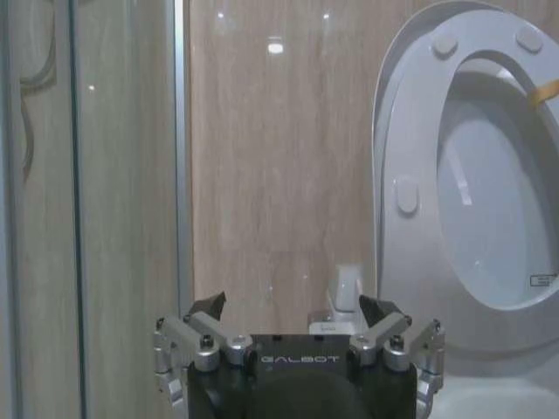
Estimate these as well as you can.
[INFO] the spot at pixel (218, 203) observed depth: 741 mm
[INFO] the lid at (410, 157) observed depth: 417 mm
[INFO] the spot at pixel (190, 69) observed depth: 747 mm
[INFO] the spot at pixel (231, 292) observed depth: 737 mm
